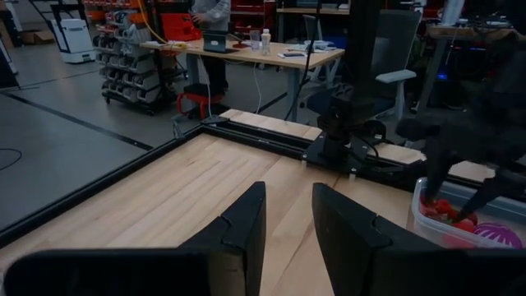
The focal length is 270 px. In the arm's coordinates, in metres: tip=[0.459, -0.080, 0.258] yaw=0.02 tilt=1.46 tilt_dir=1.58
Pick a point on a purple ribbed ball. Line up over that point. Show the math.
Purple ribbed ball: at (500, 237)
Where the gripper would land: below the picture
Error right in the picture ≈ 0.334 m
Error up in the picture ≈ 0.187 m
Picture right, in the arm's axes = (cos(yaw), sin(yaw)) = (cos(0.02), sin(0.02)) = (1.000, 0.020)
Picture up, in the arm's axes = (-sin(yaw), cos(yaw)) = (-0.020, 1.000)
Move = error right × picture right + error up × picture up = 0.334 × (1.000, 0.020) + 0.187 × (-0.020, 1.000) = (0.330, 0.194) m
Target = tip + move = (0.459, -0.080) + (0.330, 0.194) = (0.789, 0.114) m
Distance to move = √(0.330² + 0.194²) = 0.383 m
Already lined up (within 0.02 m)? 0.383 ≥ 0.02, so no
